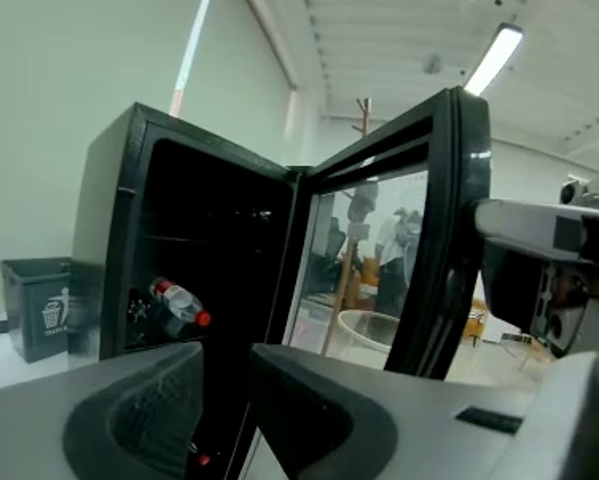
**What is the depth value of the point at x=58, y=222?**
The point at x=58, y=222 sits about 536mm away.

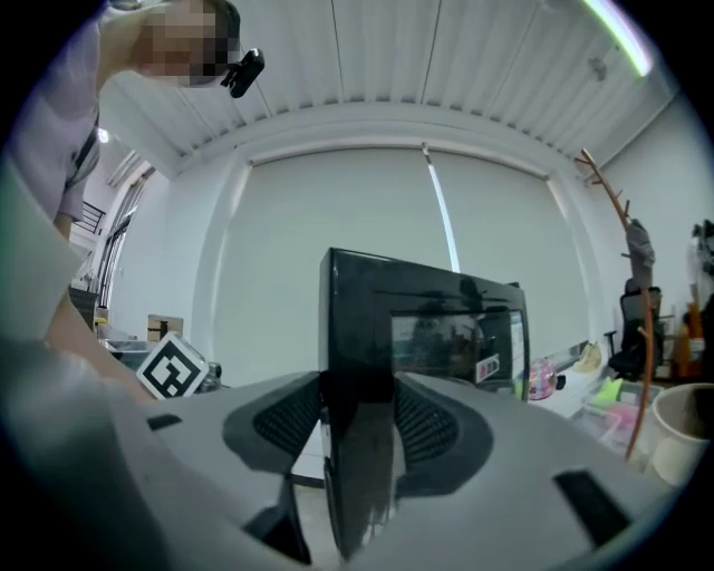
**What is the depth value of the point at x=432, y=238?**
The point at x=432, y=238 sits about 1101mm away.

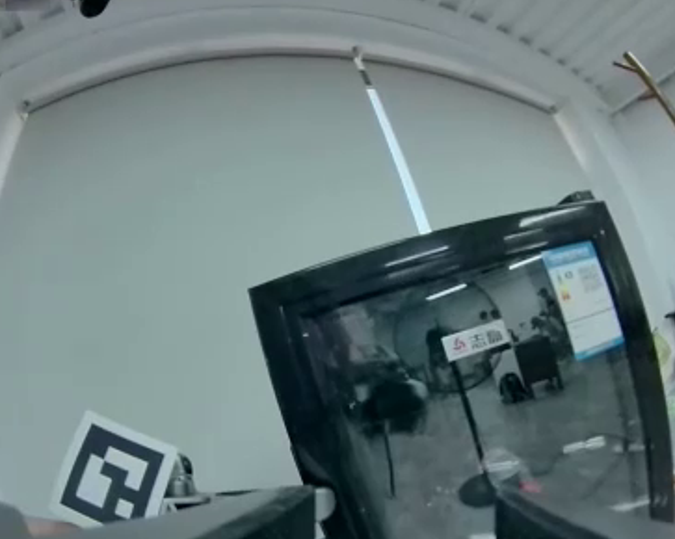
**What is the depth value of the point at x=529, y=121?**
The point at x=529, y=121 sits about 1767mm away.

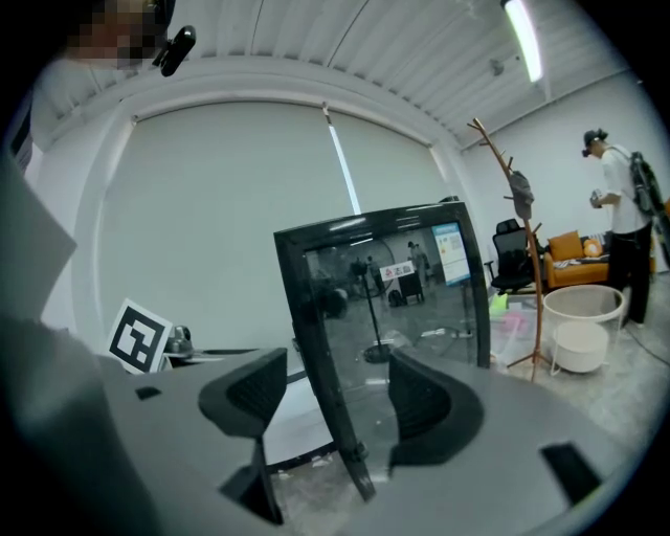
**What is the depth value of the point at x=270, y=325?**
The point at x=270, y=325 sits about 785mm away.

